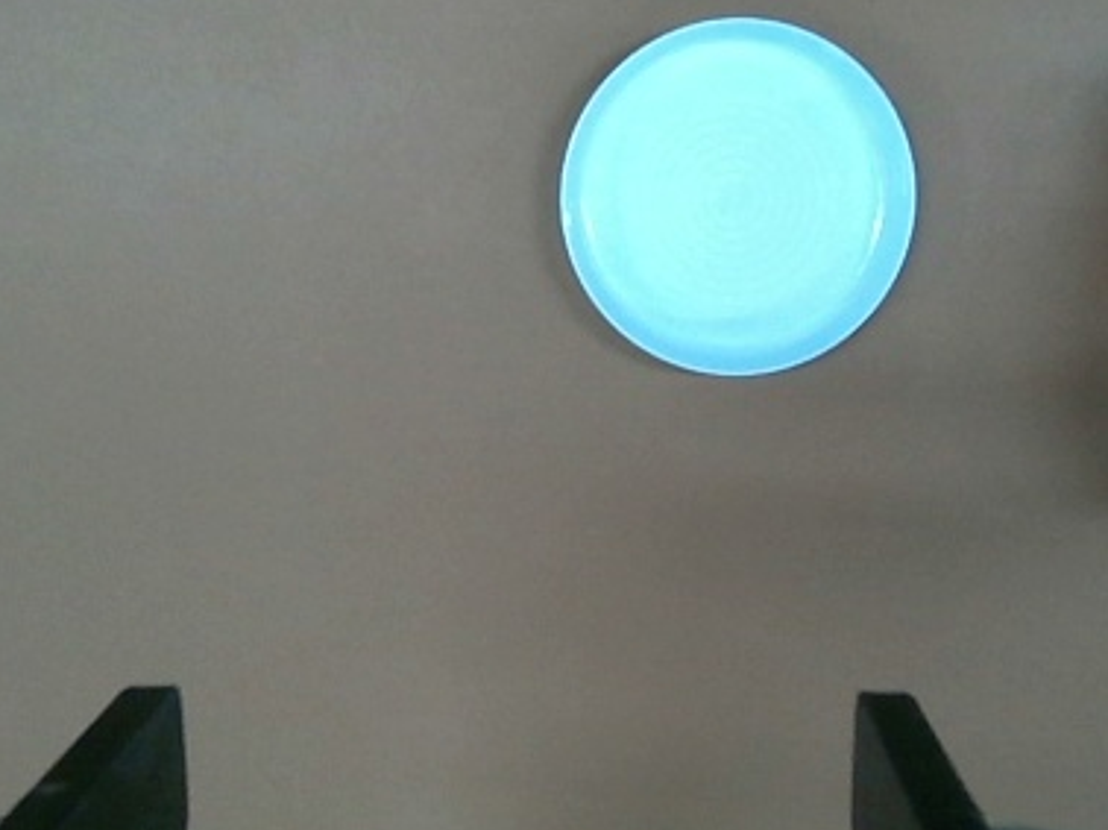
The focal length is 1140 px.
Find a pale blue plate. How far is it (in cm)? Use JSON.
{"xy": [740, 183], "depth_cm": 60.7}
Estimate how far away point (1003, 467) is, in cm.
62.7
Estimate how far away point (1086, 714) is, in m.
0.641
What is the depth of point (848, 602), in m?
0.634
